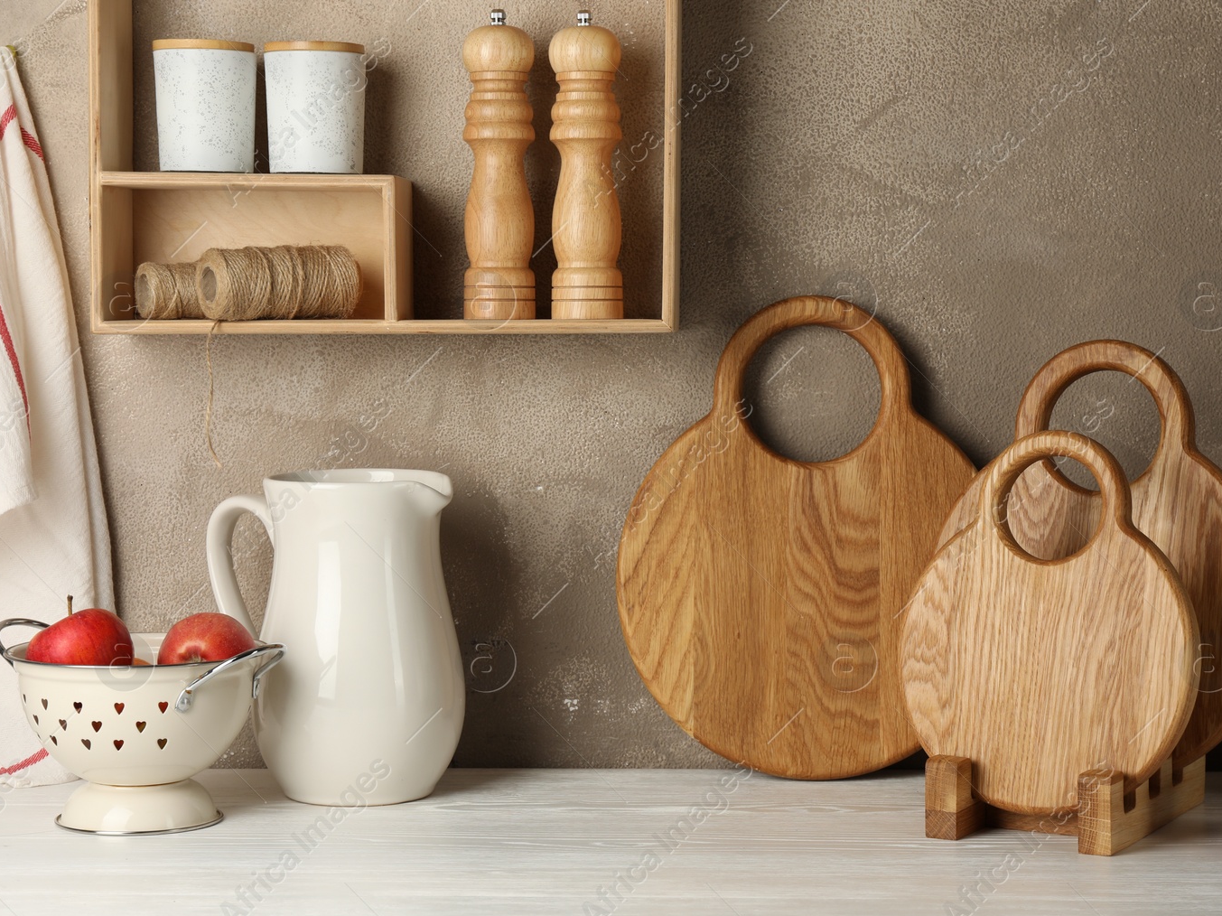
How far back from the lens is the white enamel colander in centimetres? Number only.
138
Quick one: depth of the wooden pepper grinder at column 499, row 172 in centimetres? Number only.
149
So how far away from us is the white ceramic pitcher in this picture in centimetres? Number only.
145
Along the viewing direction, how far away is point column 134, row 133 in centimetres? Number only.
156
